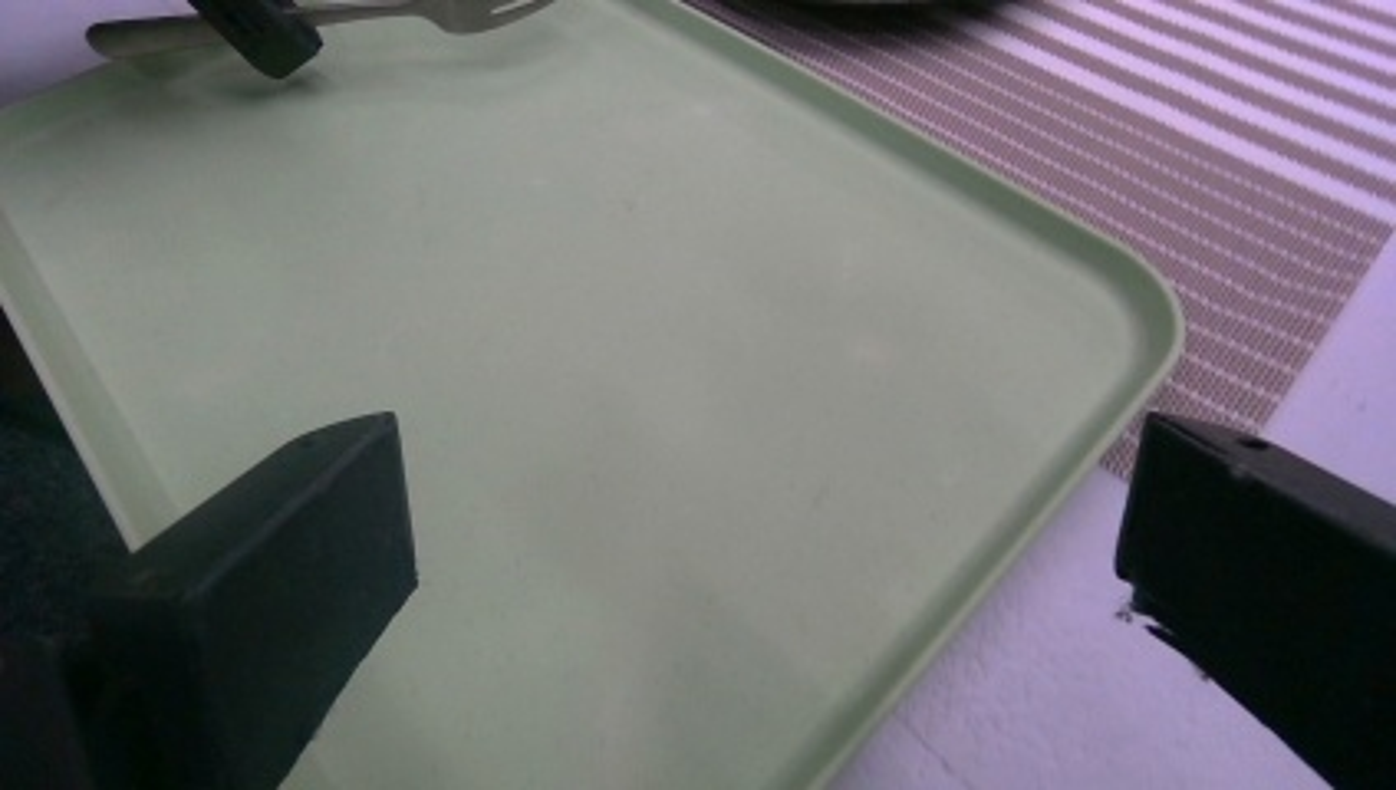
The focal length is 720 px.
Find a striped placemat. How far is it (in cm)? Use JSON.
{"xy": [1190, 120], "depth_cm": 27.5}
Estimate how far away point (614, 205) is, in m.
0.26
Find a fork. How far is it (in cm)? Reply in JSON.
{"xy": [133, 37], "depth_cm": 28.6}
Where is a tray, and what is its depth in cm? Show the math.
Location: (758, 360)
Opposite edges: (57, 395), (1144, 395)
Size in the image = 1144 - 57 = 1087 px
True size ≈ 30.9 cm
Distance from the camera = focal length × true size / size in the image = 720 × 30.9 / 1087 = 20.5 cm
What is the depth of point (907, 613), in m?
0.17
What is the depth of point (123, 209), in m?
0.26
